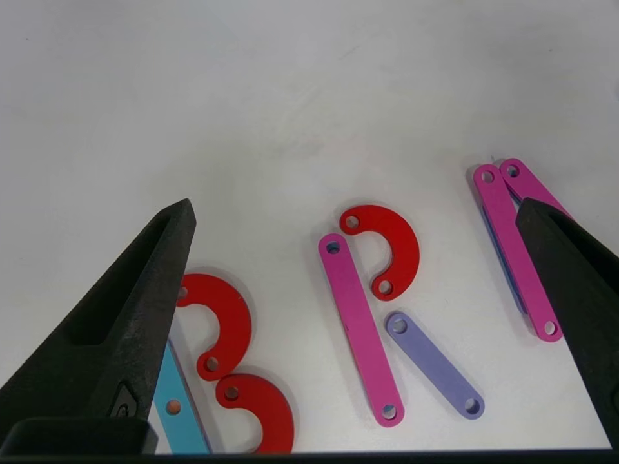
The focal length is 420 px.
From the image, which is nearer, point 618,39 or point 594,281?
point 594,281

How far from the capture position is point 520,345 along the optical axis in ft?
0.931

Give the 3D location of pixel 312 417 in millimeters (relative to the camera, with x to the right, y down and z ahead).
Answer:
(2, 122, 274)

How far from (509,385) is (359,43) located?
272 millimetres

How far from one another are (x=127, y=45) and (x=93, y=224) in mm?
137

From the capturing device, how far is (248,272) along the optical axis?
287mm

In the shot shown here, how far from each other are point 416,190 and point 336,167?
0.198 ft

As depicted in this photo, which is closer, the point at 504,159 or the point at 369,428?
the point at 369,428

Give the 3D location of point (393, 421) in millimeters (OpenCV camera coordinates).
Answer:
(54, 122, 265)

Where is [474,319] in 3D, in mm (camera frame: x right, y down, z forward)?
(115, 61, 286)

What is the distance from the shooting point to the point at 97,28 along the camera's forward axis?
0.316m

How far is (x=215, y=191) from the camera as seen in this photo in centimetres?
29.6

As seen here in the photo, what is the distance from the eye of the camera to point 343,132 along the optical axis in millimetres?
305

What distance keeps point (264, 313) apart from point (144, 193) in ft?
0.391

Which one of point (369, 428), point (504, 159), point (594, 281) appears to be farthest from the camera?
point (504, 159)

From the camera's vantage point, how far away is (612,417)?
3.20 inches

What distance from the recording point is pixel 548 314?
0.909 ft

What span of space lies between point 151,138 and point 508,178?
257 mm

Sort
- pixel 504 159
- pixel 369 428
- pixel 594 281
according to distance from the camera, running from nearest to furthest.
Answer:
pixel 594 281
pixel 369 428
pixel 504 159

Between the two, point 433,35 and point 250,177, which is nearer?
point 250,177

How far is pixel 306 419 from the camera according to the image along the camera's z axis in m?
0.274

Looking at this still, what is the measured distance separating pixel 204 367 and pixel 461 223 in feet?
0.662

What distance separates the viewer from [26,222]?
0.955 feet
